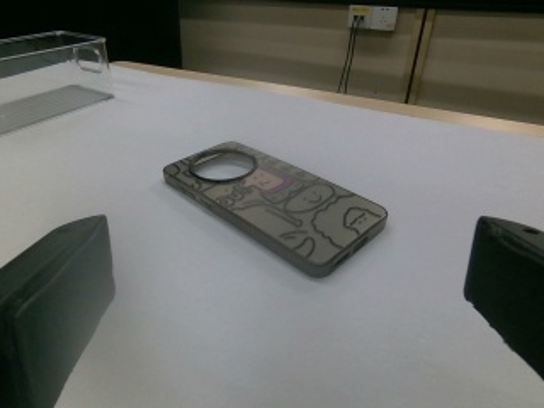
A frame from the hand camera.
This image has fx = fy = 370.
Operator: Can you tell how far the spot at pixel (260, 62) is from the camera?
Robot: About 64.9 in.
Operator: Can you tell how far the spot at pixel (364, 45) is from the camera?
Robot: About 57.0 in.
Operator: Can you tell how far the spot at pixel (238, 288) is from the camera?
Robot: About 8.0 in.
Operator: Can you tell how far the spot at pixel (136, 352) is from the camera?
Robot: About 6.6 in.
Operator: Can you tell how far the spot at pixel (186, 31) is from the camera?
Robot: About 67.3 in.
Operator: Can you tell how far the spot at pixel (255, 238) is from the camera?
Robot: About 9.3 in.
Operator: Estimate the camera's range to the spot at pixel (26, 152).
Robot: About 13.5 in.
